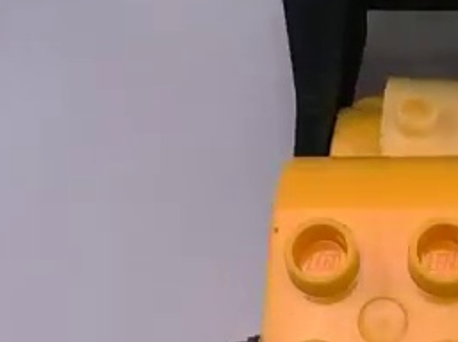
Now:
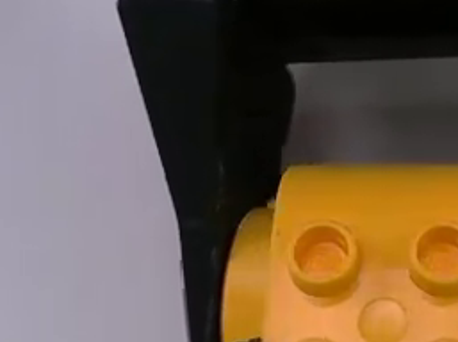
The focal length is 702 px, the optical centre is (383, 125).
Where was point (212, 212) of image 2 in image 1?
[327, 92]
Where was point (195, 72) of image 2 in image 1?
out of view
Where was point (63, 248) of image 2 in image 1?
[163, 142]
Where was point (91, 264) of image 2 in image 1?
[188, 155]
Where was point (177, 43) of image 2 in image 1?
out of view
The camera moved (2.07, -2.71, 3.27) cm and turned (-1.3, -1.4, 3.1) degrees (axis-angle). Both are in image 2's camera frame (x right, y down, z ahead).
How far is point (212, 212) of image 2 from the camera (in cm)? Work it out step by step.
Same point in image 1: (327, 92)
Lens distortion: small
Corrected for the turn = (327, 92) rotated by (1.3, 1.4, -3.1) degrees = (342, 79)
Disparity in y = 79 - 212 = -133 px
Pixels from centre = 79 - 125 = -46 px
Depth = (focal length * move down - pixels from centre * move ahead) / disparity = (702 * (-2.71) - (-46) * 3.27) / (-133) = (-1902.42 - (-150.42)) / (-133) = -1752 / (-133) = 13.2 cm
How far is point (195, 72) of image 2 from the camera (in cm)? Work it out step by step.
Same point in image 1: out of view, so can't triangulate
Depth ~ 12.2 cm
